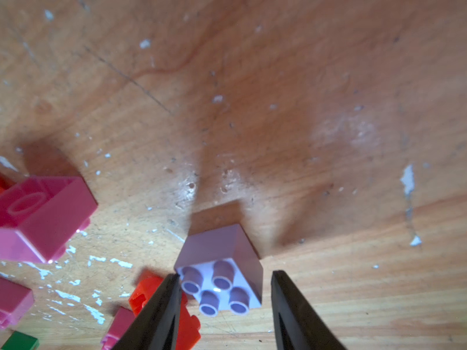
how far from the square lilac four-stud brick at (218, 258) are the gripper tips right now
Straight-line range from the fingertips to the square lilac four-stud brick at (218, 258): 2.0 cm.
